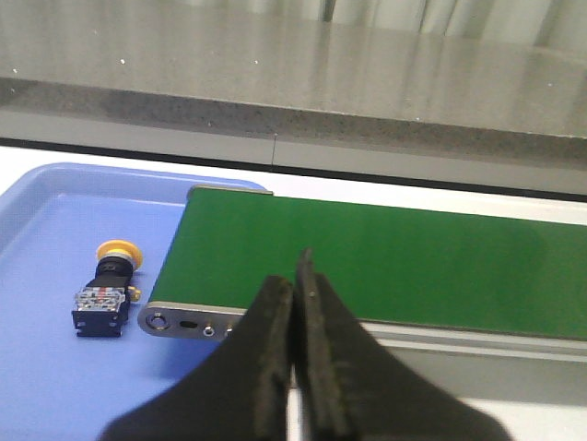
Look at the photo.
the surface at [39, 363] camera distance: 33.1 cm
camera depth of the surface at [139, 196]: 51.1 cm
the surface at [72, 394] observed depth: 31.5 cm
